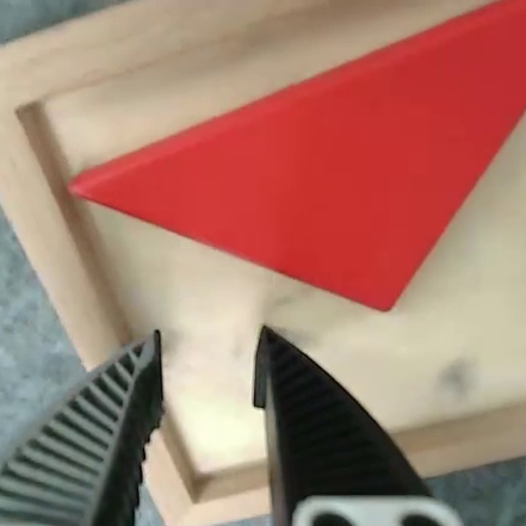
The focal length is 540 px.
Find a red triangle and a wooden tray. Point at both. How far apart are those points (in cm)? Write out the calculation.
Red triangle: at (333, 179), depth ≈ 10.3 cm
Wooden tray: at (476, 370), depth ≈ 13.1 cm
Offset across the image ≈ 5.8 cm
Depth offset = 13.1 - 10.3 = 2.8 cm
Distance = √(offset across the image² + depth offset²) = √(5.8² + 2.8²) = 6.4 cm
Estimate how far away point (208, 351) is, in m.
0.13
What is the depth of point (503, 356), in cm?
13.0
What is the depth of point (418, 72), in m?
0.09
